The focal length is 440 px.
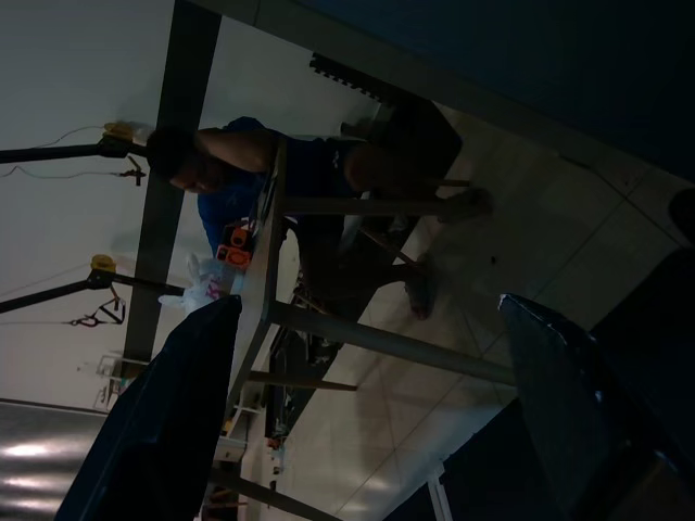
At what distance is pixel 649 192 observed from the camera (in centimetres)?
101.0

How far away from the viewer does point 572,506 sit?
3.02 inches

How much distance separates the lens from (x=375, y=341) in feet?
2.976

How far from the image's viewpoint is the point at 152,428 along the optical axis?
6.8 centimetres

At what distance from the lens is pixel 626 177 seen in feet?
3.549

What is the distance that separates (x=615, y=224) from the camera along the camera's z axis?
107.8 cm

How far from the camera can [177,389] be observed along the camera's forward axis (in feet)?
0.244

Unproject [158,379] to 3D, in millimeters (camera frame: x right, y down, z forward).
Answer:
(-33, 21, 76)

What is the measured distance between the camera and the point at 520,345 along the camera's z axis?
0.333ft

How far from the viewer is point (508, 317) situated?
0.109 meters
